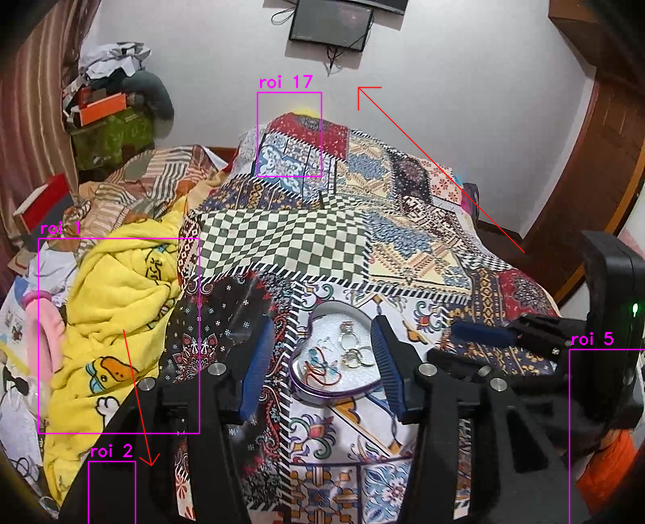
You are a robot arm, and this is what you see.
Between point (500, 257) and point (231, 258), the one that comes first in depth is point (231, 258).
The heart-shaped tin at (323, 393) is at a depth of 17.7 centimeters.
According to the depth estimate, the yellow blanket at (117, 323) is 24.4 centimeters from the camera.
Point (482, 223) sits 176.7 centimeters from the camera.
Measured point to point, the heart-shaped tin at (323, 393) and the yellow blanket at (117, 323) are 29.1 centimeters apart.
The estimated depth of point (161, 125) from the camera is 118.4 centimeters.
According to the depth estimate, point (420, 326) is 28.6 centimeters from the camera.
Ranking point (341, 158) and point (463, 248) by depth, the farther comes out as point (341, 158).
